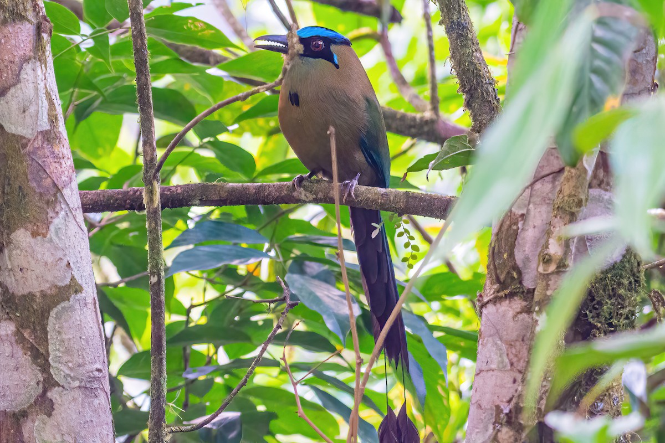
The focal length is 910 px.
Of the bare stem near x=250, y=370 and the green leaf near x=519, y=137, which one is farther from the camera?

The bare stem.

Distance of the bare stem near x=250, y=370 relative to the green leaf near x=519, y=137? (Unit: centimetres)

~49 centimetres.

